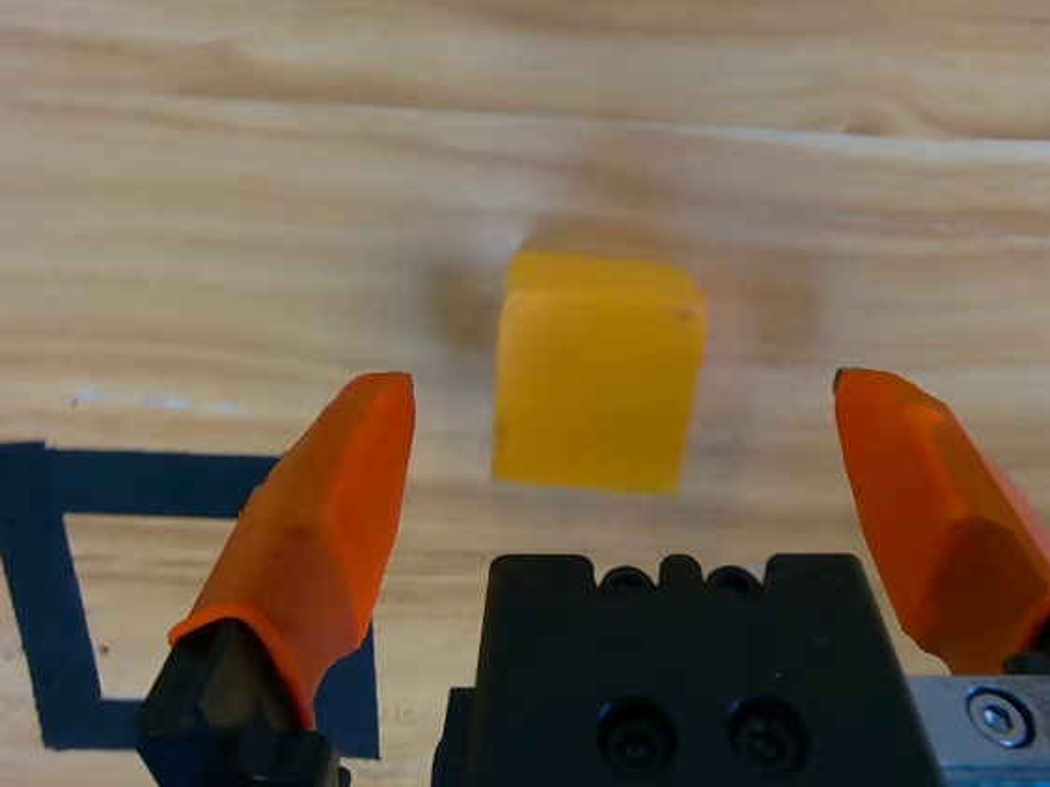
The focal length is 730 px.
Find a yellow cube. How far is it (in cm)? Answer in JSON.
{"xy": [603, 334], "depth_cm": 13.8}
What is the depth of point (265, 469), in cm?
19.0
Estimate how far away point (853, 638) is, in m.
0.073
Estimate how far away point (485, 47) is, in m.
0.157
